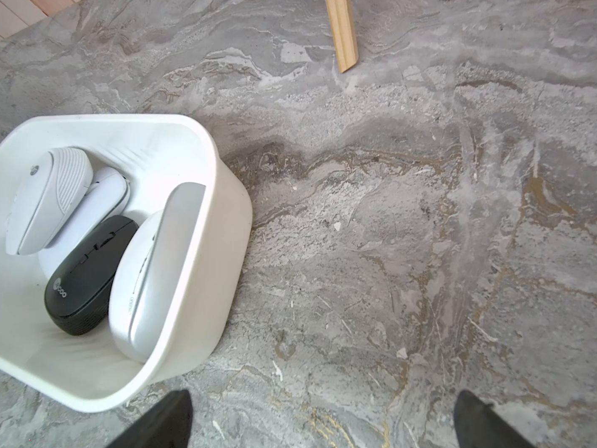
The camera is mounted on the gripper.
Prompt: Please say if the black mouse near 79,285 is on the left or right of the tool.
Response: Left

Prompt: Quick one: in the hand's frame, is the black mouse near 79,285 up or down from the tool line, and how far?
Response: 3.9 centimeters down

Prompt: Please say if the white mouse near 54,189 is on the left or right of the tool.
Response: Left

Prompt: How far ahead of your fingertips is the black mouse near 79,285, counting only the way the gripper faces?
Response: About 12.1 centimeters

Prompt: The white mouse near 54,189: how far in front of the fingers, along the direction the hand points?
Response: About 16.0 centimeters

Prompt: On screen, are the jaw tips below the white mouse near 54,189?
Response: Yes

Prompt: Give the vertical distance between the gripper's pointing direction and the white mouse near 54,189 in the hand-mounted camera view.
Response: 2.3 centimeters up

